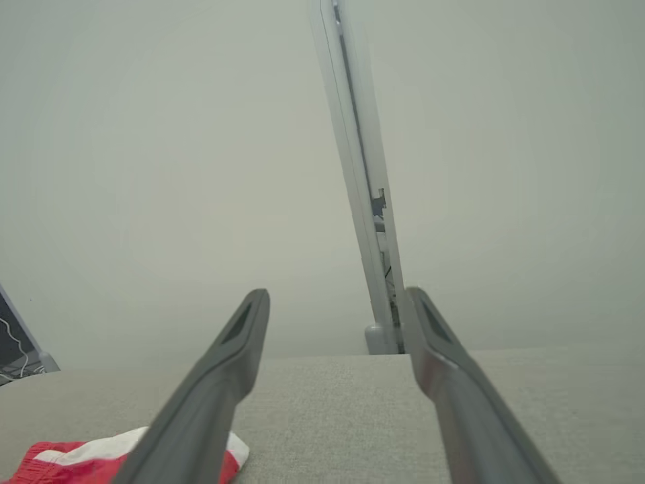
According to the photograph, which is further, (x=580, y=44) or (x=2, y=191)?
(x=2, y=191)

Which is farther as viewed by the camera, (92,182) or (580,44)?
(92,182)

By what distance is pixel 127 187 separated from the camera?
2.247ft

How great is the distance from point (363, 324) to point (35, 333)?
3.070 ft

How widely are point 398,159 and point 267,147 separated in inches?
8.78

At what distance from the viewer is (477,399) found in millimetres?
64

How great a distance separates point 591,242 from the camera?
1.684 feet

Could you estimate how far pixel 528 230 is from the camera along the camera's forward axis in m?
0.534

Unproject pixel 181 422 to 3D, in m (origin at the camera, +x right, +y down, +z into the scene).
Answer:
(-0.027, 0.034, 0.060)

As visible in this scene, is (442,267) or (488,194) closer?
(488,194)

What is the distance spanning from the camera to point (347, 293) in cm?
64.7

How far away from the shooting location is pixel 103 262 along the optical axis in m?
0.768

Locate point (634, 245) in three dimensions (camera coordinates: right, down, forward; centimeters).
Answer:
(49.1, 0.3, 49.8)

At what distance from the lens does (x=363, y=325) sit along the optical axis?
664mm

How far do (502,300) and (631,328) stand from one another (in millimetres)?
220

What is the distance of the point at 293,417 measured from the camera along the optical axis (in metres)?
0.292

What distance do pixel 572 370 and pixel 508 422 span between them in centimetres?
29.7
